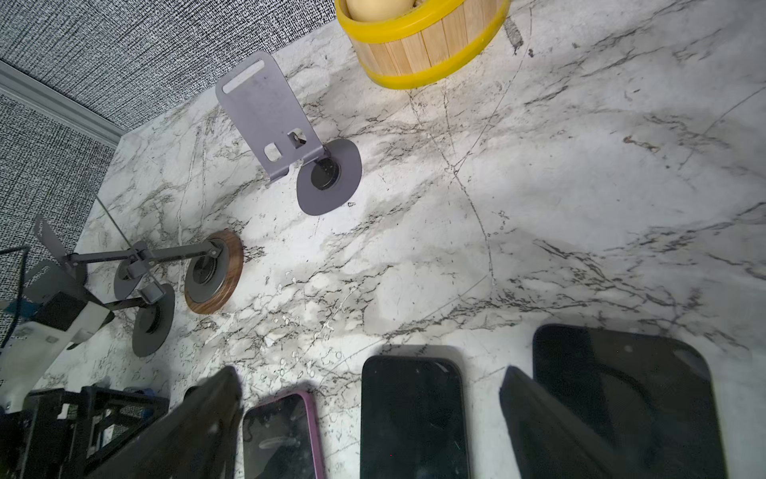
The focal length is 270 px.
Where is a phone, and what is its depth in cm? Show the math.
Position in the image: (413, 443)
Endpoints: (361, 417), (464, 417)
Apparent size = 464 - 361 = 103 px
Real size ≈ 7.1 cm
Depth = focal length * real size / apparent size = 270 * 7.1 / 103 = 18.6 cm
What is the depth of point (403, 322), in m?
0.208
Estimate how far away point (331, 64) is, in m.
0.360
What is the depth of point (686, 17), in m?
0.186
